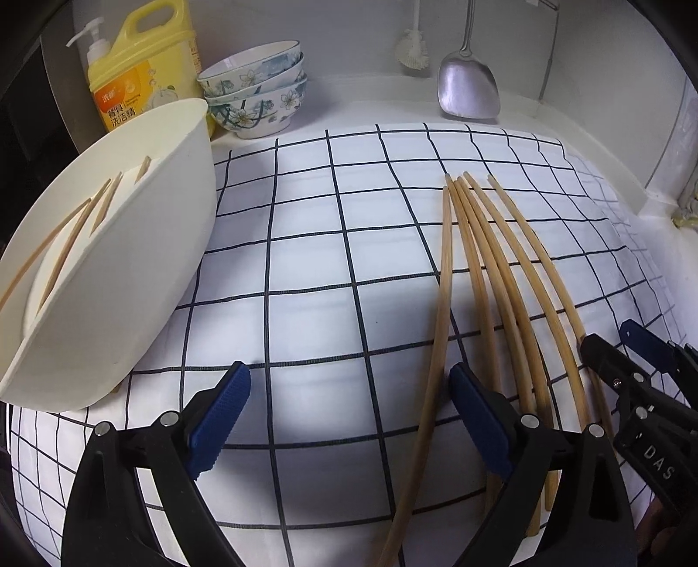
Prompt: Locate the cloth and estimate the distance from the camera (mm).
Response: <306, 271>, 148 mm

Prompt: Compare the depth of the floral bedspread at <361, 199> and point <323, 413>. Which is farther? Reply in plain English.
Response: This photo doesn't show any floral bedspread.

